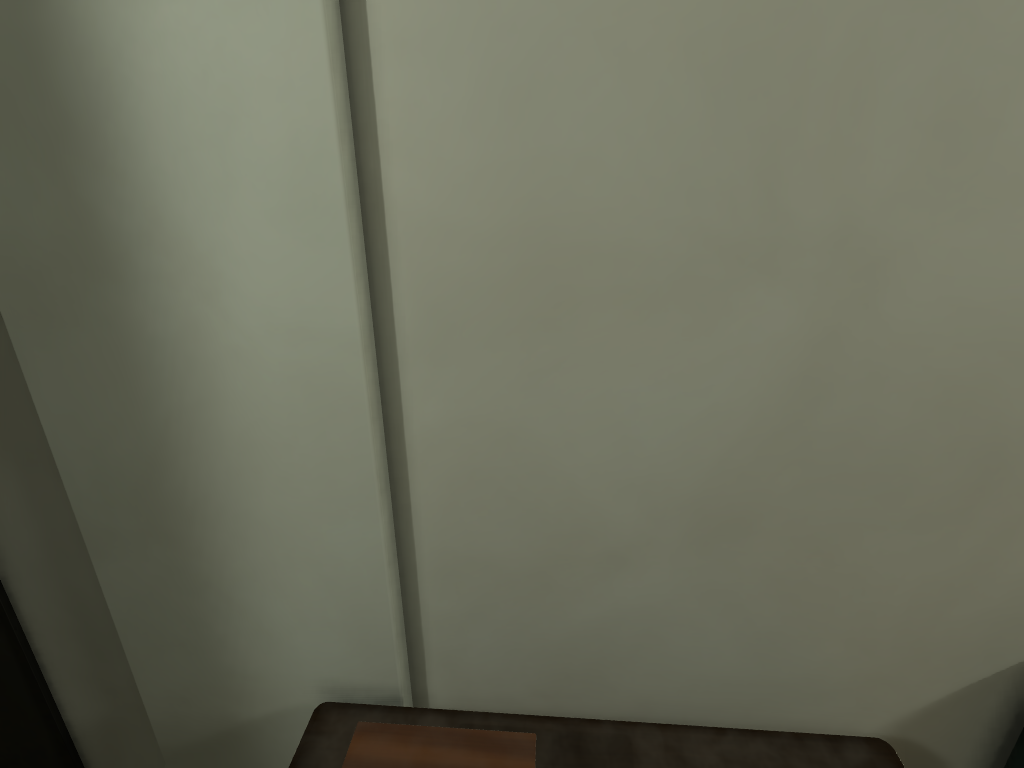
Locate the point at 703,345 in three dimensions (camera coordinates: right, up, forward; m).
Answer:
(0.242, 0.049, 0.692)

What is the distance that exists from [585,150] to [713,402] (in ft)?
1.167

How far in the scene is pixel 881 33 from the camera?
557 mm

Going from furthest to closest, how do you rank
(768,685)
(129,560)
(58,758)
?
(58,758)
(768,685)
(129,560)

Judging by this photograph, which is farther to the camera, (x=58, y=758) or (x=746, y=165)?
(x=58, y=758)

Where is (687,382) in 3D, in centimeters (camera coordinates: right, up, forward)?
(22.8, 0.2, 71.2)

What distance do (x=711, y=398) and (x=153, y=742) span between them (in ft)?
4.046

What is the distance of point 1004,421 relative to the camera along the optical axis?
0.700 metres

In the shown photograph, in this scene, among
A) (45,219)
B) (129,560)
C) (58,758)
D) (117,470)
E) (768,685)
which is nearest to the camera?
(45,219)

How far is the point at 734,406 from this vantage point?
0.720m

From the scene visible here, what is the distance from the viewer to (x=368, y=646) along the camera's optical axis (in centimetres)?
86.9

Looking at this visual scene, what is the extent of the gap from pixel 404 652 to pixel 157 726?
49.2 centimetres

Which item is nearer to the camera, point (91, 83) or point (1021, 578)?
point (91, 83)

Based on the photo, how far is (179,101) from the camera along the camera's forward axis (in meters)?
0.589

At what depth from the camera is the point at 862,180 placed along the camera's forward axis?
608 mm

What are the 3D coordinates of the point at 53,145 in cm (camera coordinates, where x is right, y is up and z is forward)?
(-51.6, 26.9, 61.6)

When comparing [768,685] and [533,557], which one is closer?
[533,557]

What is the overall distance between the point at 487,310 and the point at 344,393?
0.213 m

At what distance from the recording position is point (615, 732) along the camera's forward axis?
0.848 metres

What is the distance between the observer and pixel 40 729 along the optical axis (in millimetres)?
1059

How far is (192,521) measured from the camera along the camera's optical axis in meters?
0.802

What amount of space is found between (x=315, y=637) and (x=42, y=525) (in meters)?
0.480

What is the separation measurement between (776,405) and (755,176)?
11.37 inches
